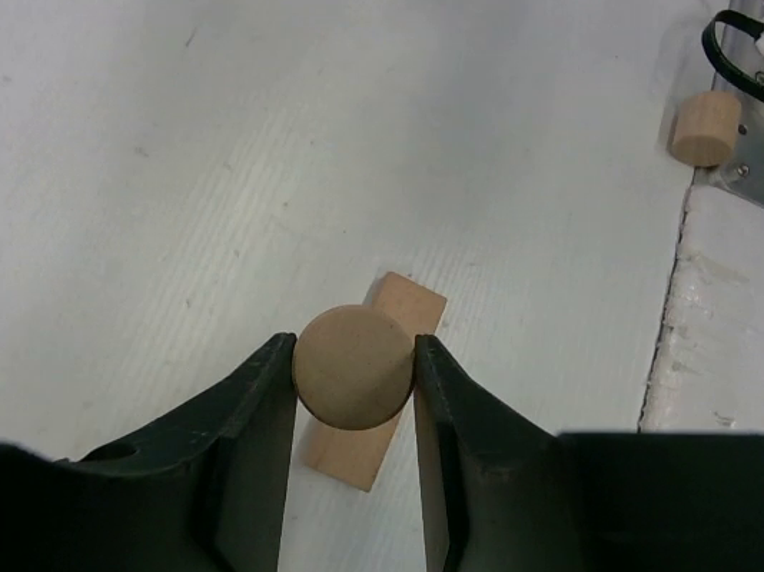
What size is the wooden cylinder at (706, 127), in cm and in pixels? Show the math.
Real span ≈ 4.0 cm
Edge pixels: (698, 166), (715, 92)
Span in the image = √((715 - 698)² + (166 - 92)²) = 76 px
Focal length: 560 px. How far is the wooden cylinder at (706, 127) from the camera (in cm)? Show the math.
Depth = focal length · real span / span in the image = 560 · 4.0 / 76 = 29.5 cm
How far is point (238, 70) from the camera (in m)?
0.271
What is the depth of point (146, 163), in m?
0.251
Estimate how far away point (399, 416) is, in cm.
25.0
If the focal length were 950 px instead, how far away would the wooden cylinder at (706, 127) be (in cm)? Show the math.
Depth = focal length · real span / span in the image = 950 · 4.0 / 76 = 50.0 cm
